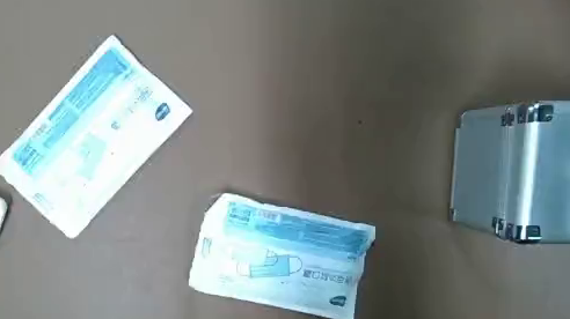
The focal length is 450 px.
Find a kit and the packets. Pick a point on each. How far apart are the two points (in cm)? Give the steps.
Kit: at (525, 170), depth ≈ 49.0 cm
Packets: at (282, 258), depth ≈ 63.3 cm
Gap in the image plane ≈ 27.3 cm
Depth gap = 63.3 - 49.0 = 14.3 cm
Straight-line distance = √(gap in the image plane² + depth gap²) = √(27.3² + 14.3²) = 30.8 cm
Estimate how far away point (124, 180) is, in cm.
62.1
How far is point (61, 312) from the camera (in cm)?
64.5
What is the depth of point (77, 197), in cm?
62.1
